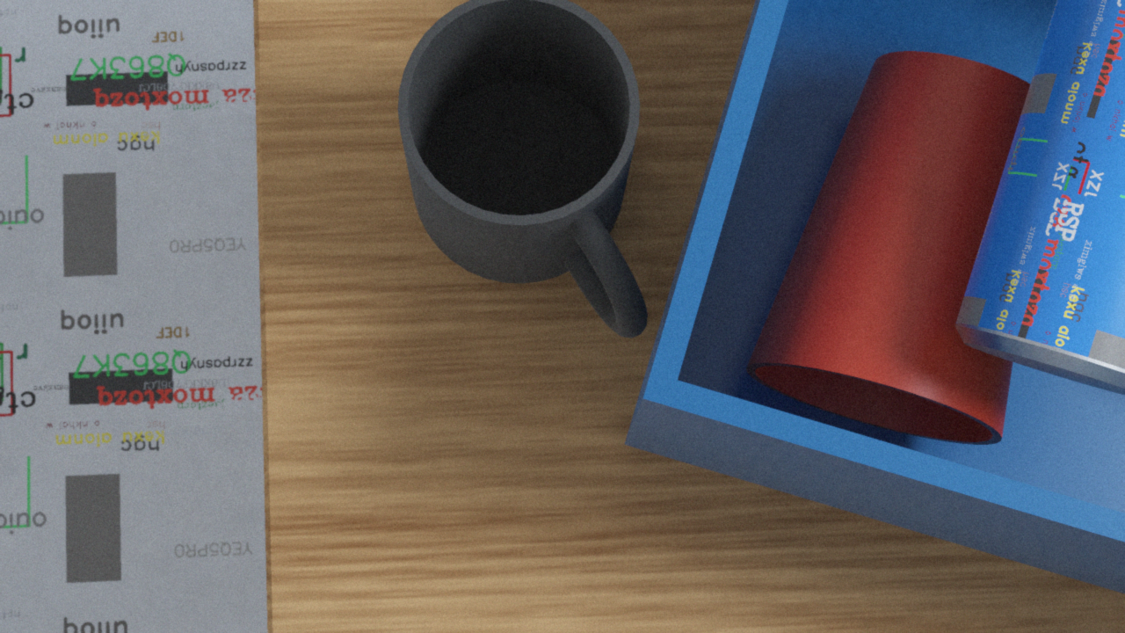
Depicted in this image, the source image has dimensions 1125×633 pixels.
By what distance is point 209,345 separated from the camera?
1543mm

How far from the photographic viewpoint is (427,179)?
0.719 meters

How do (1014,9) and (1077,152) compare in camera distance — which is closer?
(1077,152)

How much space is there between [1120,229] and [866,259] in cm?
8.8

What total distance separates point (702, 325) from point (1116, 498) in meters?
0.151

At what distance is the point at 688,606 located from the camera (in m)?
0.799

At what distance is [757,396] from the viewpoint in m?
0.808

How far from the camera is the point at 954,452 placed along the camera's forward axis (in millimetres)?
806

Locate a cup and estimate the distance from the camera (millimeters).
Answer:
[900, 257], 736 millimeters

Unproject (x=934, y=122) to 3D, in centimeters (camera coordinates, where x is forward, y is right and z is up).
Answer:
(74.9, 11.7, 6.1)

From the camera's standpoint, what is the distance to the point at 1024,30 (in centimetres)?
83.0

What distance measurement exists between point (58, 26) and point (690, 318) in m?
0.976

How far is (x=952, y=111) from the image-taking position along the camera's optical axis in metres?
0.750

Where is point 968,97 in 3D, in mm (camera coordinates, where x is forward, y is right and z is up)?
(751, 128, 69)

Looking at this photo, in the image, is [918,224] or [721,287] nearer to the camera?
[918,224]

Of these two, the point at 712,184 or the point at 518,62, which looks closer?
the point at 712,184

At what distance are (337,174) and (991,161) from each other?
22.4cm

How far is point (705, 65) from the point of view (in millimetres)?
829
